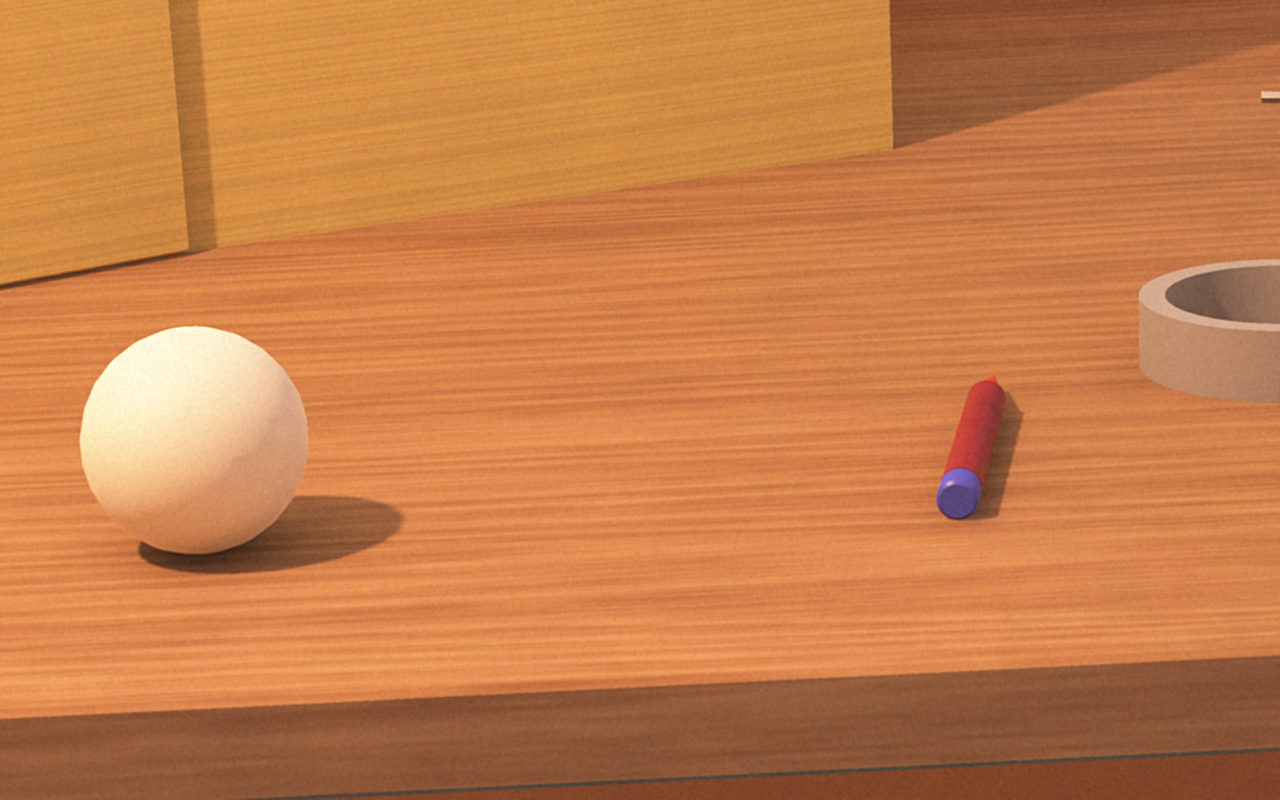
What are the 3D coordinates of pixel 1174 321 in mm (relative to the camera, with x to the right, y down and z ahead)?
(174, -26, 1173)

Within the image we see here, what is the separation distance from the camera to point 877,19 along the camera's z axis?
1530 mm

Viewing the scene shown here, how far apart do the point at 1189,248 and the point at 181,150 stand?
15.54 inches

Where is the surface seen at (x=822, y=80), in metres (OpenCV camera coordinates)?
(0.077, -0.136, 1.526)

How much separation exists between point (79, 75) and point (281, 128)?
0.091 meters

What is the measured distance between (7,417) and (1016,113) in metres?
0.567

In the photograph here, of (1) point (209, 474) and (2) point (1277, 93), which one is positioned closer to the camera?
(1) point (209, 474)

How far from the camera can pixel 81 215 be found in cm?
139.2

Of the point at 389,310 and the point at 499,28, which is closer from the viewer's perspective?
the point at 389,310

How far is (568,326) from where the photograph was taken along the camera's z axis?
129.2 cm

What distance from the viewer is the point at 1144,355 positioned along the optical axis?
1196mm

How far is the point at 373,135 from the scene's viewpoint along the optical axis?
4.751 ft

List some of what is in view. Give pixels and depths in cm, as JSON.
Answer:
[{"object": "ball", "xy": [194, 440], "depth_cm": 102.5}]

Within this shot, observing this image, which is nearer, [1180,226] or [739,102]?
[1180,226]

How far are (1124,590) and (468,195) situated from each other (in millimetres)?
537

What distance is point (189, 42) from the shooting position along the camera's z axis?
1.407 m

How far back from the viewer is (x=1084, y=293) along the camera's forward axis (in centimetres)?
130.3

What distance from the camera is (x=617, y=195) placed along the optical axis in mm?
1489
